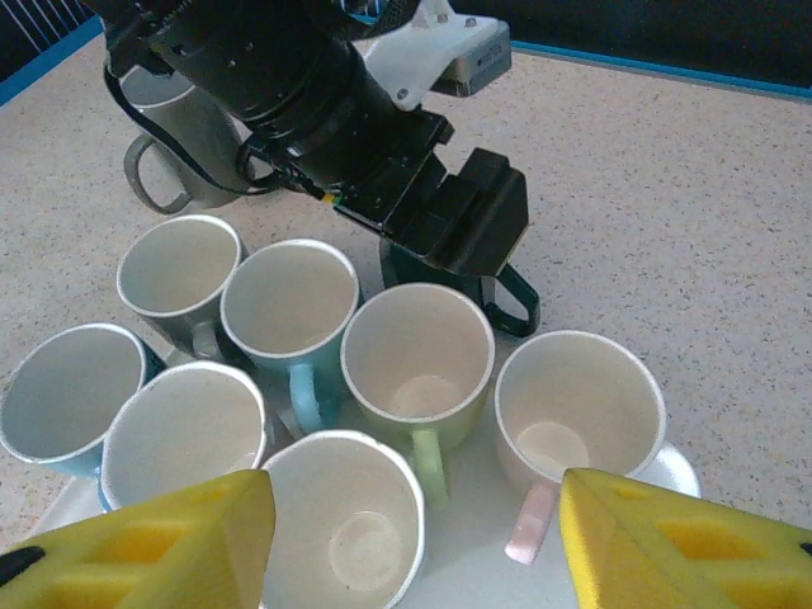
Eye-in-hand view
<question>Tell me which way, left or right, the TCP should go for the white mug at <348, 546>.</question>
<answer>Left</answer>
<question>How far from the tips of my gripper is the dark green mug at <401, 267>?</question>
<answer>22.9 cm</answer>
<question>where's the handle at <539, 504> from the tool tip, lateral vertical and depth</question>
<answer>Right 6.0 cm / down 11.1 cm / forward 9.9 cm</answer>
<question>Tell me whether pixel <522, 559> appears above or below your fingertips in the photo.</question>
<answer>Below</answer>
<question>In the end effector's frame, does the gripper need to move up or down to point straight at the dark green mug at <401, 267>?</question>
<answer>Down</answer>
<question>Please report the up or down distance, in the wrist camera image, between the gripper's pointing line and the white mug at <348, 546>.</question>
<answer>Down 19.6 cm</answer>
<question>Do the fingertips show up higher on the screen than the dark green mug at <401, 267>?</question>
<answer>No</answer>
